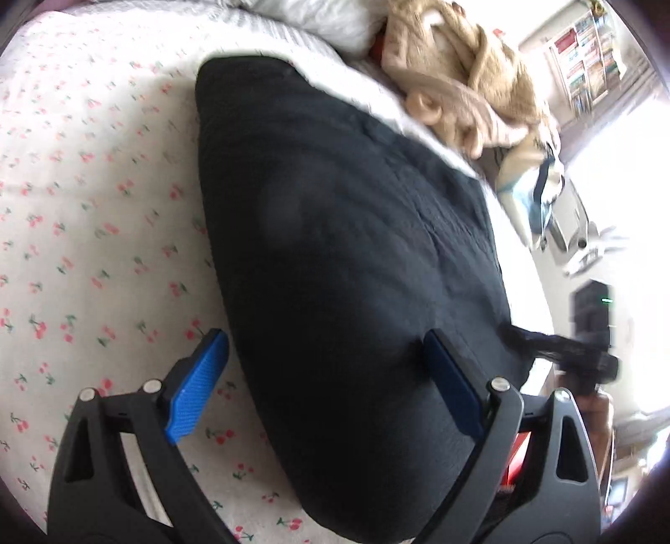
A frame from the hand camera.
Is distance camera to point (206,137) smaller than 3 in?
No

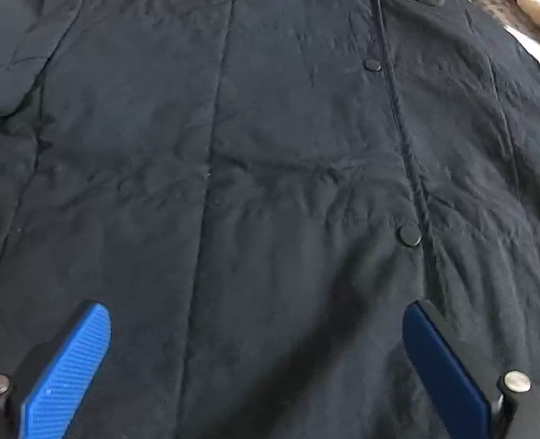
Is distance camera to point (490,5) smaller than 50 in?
Yes

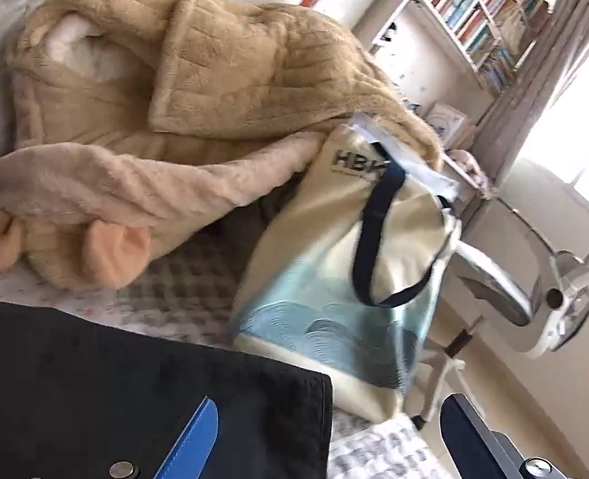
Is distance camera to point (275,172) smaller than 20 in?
Yes

